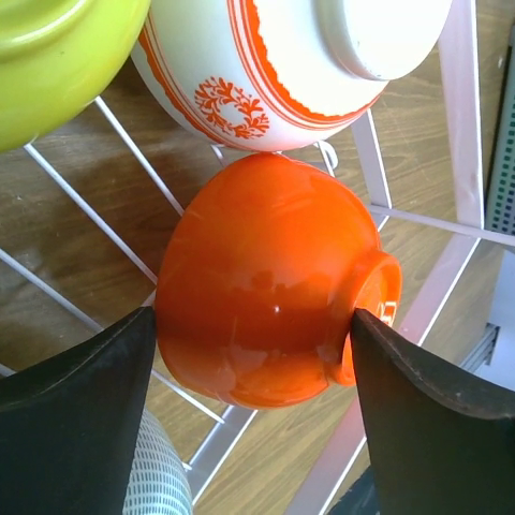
Q: What's the grasp width for the orange bowl at <274, 258>?
1) 16 mm
2) 8 mm
3) 32 mm
4) 65 mm
A: 4) 65 mm
Q: Compute the depth of the dish rack at <457, 40> in camera coordinates.
1) 43 mm
2) 297 mm
3) 155 mm
4) 81 mm
A: 3) 155 mm
Q: Say the depth of the orange bowl at <274, 258>.
1) 70 mm
2) 39 mm
3) 125 mm
4) 225 mm
A: 3) 125 mm
Q: Estimate, in the real 3D scene, the distance from the lime-green bowl at <14, 67> to the orange bowl at <274, 258>.
1) 78 mm
2) 40 mm
A: 1) 78 mm
